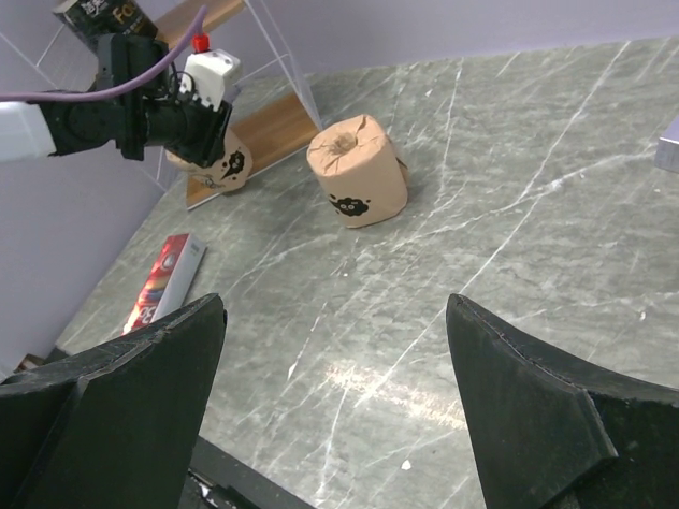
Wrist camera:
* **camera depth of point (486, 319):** 114 mm
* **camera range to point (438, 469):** 390 mm
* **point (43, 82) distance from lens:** 715 mm
